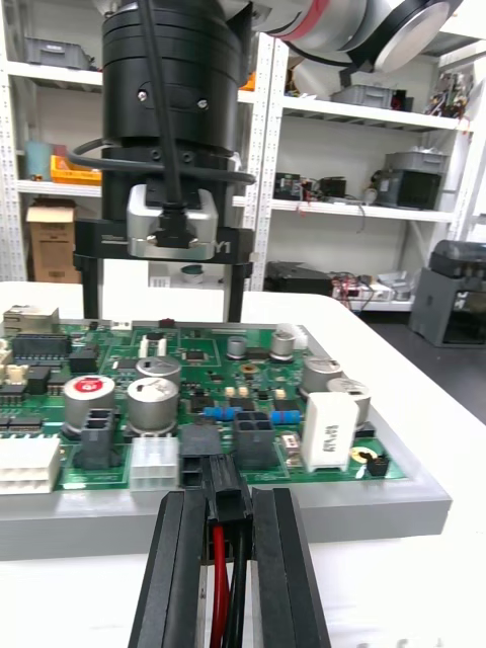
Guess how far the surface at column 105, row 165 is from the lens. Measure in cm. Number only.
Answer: 22.5
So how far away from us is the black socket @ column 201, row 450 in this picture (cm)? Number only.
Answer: 12.9
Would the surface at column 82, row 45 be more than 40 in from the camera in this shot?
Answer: Yep.
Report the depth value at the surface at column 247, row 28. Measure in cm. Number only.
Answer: 25.8
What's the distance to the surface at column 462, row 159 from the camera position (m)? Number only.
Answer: 2.736
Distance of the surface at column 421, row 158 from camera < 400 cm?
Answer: Yep.
